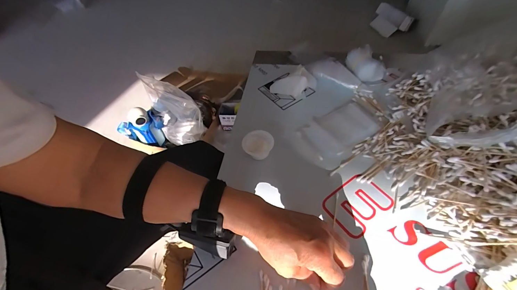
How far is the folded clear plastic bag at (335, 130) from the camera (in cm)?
44.2
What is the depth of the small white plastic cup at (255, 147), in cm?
41.8
